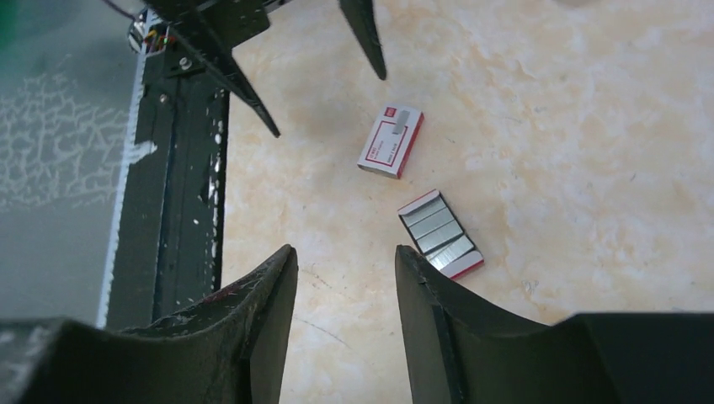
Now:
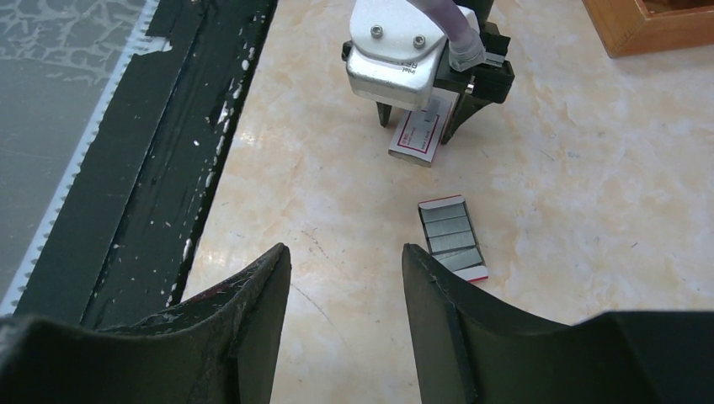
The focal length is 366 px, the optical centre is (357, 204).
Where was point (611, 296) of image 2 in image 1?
[623, 239]
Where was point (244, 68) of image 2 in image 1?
[218, 142]
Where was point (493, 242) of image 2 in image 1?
[483, 223]
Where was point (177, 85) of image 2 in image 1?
[168, 177]
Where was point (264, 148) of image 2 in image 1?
[252, 206]
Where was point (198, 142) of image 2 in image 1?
[197, 220]
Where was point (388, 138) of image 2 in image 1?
[357, 156]
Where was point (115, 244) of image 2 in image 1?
hidden
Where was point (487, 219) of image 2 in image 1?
[470, 203]
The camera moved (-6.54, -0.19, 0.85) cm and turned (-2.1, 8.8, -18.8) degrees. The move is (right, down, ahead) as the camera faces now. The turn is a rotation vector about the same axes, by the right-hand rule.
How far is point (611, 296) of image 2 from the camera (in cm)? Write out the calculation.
Match in image 1: (623, 239)
Lens distortion: small
Corrected for the turn = (623, 239) rotated by (2.1, -8.8, 18.8) degrees = (524, 291)
Parallax in x = 524 - 611 = -87 px
Pixels from centre = 524 - 357 = 167 px
Depth = (focal length · move right - pixels from centre · move ahead) / parallax = (366 · (-6.54) - 167 · 0.85) / (-87) = (-2393.64 - 141.95) / (-87) = -2535.59 / (-87) = 29.1 cm
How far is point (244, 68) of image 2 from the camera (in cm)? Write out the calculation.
Match in image 1: (218, 142)
Lens distortion: small
Corrected for the turn = (218, 142) rotated by (2.1, -8.8, 18.8) degrees = (181, 69)
Parallax in x = 181 - 244 = -63 px
Pixels from centre = 181 - 357 = -176 px
Depth = (focal length · move right - pixels from centre · move ahead) / parallax = (366 · (-6.54) - (-176) · 0.85) / (-63) = (-2393.64 - (-149.6)) / (-63) = -2244.04 / (-63) = 35.6 cm
